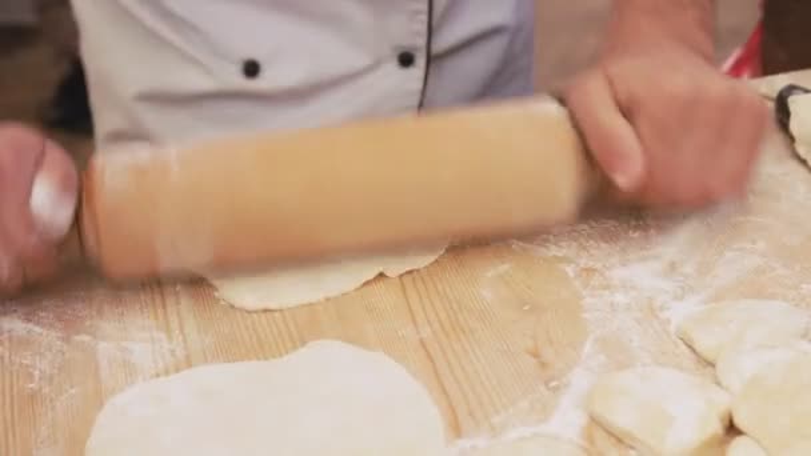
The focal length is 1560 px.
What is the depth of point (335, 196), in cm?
78.4
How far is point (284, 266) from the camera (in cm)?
81.8
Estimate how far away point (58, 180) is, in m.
0.774
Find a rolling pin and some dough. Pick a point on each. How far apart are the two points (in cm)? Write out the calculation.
Rolling pin: at (334, 190), depth ≈ 78.3 cm
Dough: at (314, 279), depth ≈ 81.0 cm
Offset across the image ≈ 4.7 cm
Depth offset = 81.0 − 78.3 = 2.7 cm
Distance = √(offset across the image² + depth offset²) = √(4.7² + 2.7²) = 5.4 cm
